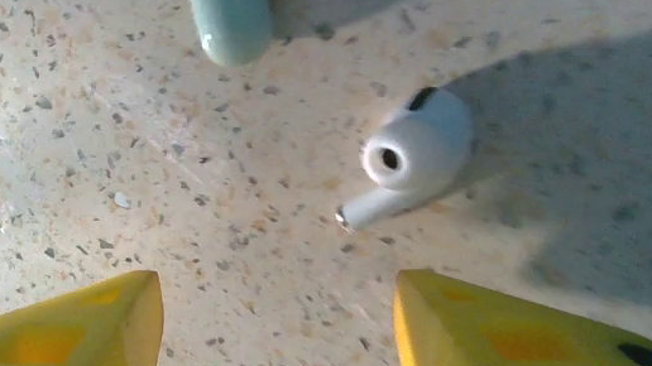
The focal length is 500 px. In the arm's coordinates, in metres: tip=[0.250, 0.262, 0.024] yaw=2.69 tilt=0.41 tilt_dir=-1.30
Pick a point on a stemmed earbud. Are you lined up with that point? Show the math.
Stemmed earbud: at (407, 164)
Spot straight below the gripper: (295, 261)
Offset right in the image ≈ 0.023 m
Offset up in the image ≈ 0.026 m
Image right, in the arm's axes = (cos(yaw), sin(yaw)) = (cos(2.69), sin(2.69)) = (-0.900, 0.436)
Image up, in the arm's axes = (-sin(yaw), cos(yaw)) = (-0.436, -0.900)
Move = offset right * image right + offset up * image up = 0.023 * (-0.900, 0.436) + 0.026 * (-0.436, -0.900) = (-0.032, -0.013) m
Target = tip + move = (0.250, 0.262) + (-0.032, -0.013) = (0.218, 0.249) m
Distance to move = sqrt((-0.032)^2 + (-0.013)^2) = 0.035 m
Lined up (within 0.02 m)? 0.035 >= 0.02, so no
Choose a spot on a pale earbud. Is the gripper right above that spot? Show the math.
Pale earbud: at (236, 0)
Spot straight below the gripper: (295, 261)
Offset right in the image ≈ -0.006 m
Offset up in the image ≈ 0.055 m
Image right, in the arm's axes = (cos(yaw), sin(yaw)) = (cos(2.69), sin(2.69)) = (-0.900, 0.436)
Image up, in the arm's axes = (-sin(yaw), cos(yaw)) = (-0.436, -0.900)
Move = offset right * image right + offset up * image up = -0.006 * (-0.900, 0.436) + 0.055 * (-0.436, -0.900) = (-0.019, -0.052) m
Target = tip + move = (0.250, 0.262) + (-0.019, -0.052) = (0.231, 0.210) m
Distance to move = sqrt((-0.019)^2 + (-0.052)^2) = 0.055 m
Lined up (within 0.02 m)? 0.055 >= 0.02, so no
